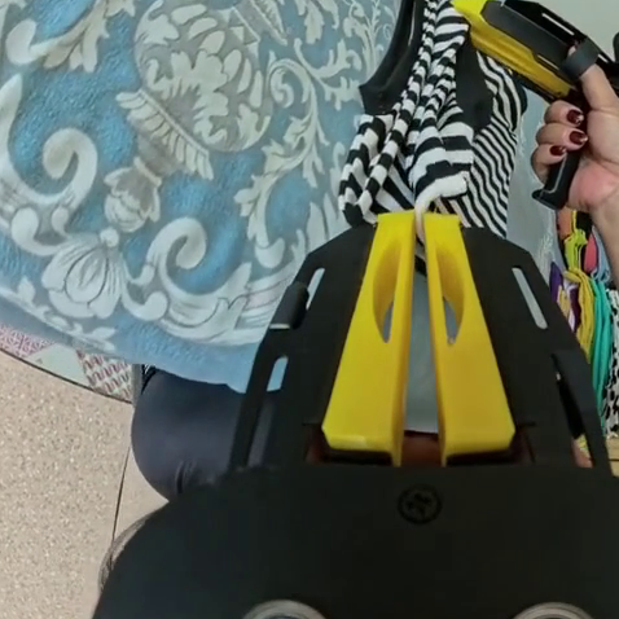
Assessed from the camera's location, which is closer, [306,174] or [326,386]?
[326,386]

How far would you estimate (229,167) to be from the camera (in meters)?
0.17

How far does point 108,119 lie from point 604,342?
1037mm

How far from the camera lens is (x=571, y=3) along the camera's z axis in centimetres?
63.3

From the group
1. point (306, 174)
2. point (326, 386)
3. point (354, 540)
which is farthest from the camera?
point (306, 174)

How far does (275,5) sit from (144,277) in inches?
6.78

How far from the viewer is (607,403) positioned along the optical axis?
0.70m

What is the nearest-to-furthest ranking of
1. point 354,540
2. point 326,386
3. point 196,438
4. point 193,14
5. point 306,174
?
1. point 354,540
2. point 326,386
3. point 193,14
4. point 306,174
5. point 196,438

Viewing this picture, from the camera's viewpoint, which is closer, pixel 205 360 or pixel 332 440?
pixel 332 440

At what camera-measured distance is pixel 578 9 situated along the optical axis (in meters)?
0.64

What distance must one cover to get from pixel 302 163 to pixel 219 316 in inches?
3.82

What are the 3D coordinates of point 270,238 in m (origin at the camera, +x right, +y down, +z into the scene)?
(-0.021, -0.035, 0.187)

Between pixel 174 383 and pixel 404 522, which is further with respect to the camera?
pixel 174 383

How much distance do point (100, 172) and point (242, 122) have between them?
3.05 inches

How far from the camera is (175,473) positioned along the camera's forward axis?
0.37m

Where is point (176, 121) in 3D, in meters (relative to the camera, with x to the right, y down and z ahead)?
(-0.063, -0.077, 0.145)

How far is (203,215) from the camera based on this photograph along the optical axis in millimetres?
161

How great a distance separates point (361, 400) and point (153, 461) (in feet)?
1.25

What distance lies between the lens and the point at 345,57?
224mm

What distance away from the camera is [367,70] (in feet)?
0.80

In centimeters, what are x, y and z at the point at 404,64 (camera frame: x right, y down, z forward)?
(6.8, -20.0, 24.5)

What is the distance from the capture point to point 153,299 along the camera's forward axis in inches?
6.24

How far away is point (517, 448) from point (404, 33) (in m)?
0.35
